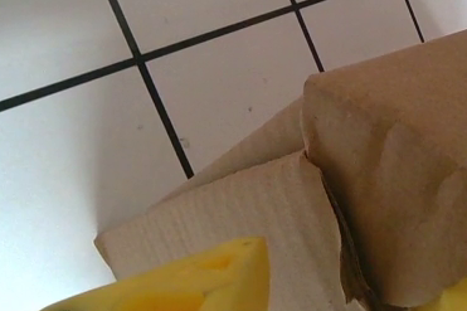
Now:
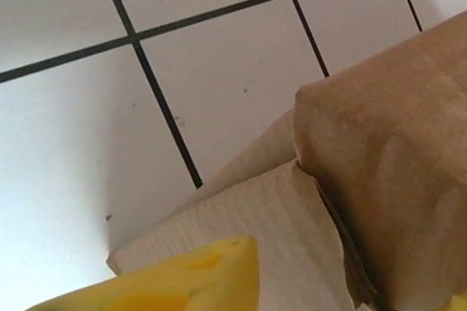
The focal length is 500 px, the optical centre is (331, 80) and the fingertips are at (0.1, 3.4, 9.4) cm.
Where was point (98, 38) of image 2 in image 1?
[105, 61]
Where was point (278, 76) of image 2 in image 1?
[283, 95]
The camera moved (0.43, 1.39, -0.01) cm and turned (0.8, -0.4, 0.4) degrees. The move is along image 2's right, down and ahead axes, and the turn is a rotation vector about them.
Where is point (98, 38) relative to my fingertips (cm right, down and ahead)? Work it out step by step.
Same point in image 1: (105, 61)
Lens distortion: small
Corrected for the turn = (105, 61) rotated by (-0.8, 0.4, -0.4) degrees = (109, 70)
Shift in y = 70 - 38 = 32 px
Pixels from centre = 70 - 80 = -10 px
Depth = (focal length × move down - pixels from centre × move ahead) / shift = (500 × 1.39 - (-10) × (-0.01)) / 32 = (695 - 0.1) / 32 = 694.9 / 32 = 21.7 cm
Right of the camera = (x - centre x) × depth / focal length = (98 - 331) × 21.7 / 500 = -10.1 cm
Down from the camera = (y - centre y) × depth / focal length = (38 - 80) × 21.7 / 500 = -1.8 cm
From the fingertips = (right, down, depth) - fingertips = (-10.1, -1.8, 21.7) - (0.1, 3.4, 9.4) = (-10.2, -5.2, 12.3) cm
If I closed now, would that point be between the fingertips? no
